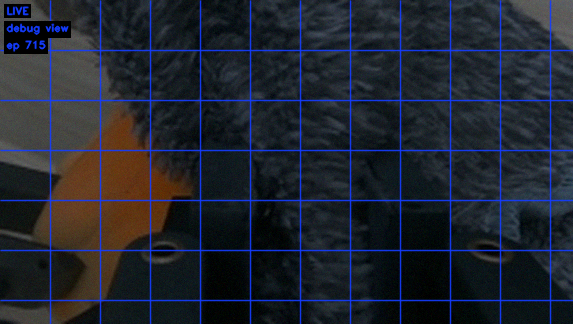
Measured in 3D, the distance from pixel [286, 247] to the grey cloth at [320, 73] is 2.9 cm.
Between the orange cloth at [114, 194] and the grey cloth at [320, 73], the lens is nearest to the grey cloth.
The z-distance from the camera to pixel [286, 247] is 8.8 cm.
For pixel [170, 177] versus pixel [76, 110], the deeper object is pixel [76, 110].
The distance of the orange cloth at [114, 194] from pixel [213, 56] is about 4.4 cm.
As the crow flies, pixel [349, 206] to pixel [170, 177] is 3.7 cm.
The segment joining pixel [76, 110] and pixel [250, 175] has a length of 23.5 cm.
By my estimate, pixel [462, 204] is 10.2 cm from the camera.
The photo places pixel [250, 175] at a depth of 8.4 cm.
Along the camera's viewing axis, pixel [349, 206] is 8.7 cm out.
